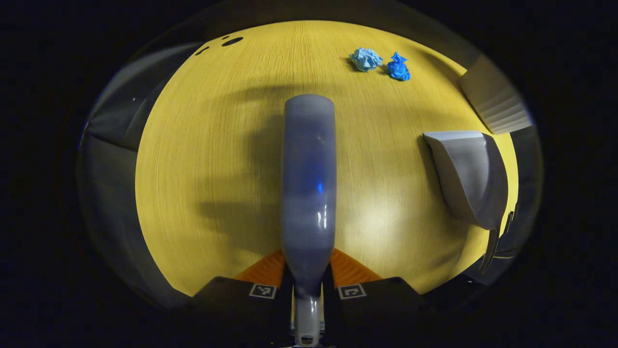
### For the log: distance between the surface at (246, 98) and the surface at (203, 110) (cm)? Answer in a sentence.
From the surface at (246, 98) to the surface at (203, 110) it is 6.8cm.

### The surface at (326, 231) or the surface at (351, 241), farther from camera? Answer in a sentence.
Between the surface at (326, 231) and the surface at (351, 241), the more distant from the lens is the surface at (351, 241).

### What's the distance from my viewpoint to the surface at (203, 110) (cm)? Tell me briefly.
The surface at (203, 110) is at a depth of 15.5cm.

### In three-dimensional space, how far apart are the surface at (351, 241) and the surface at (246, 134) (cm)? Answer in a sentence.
A straight line from the surface at (351, 241) to the surface at (246, 134) would be 17.2cm long.

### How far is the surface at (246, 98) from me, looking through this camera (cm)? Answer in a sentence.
The z-distance from the camera to the surface at (246, 98) is 15.6cm.

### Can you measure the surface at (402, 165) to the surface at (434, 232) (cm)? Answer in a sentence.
The estimated distance from the surface at (434, 232) to the surface at (402, 165) is 11.7cm.

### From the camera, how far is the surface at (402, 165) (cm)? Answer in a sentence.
The camera sees the surface at (402, 165) at a depth of 15.0cm.

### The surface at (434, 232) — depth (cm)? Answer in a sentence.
The distance between the lens and the surface at (434, 232) is 14.1cm.

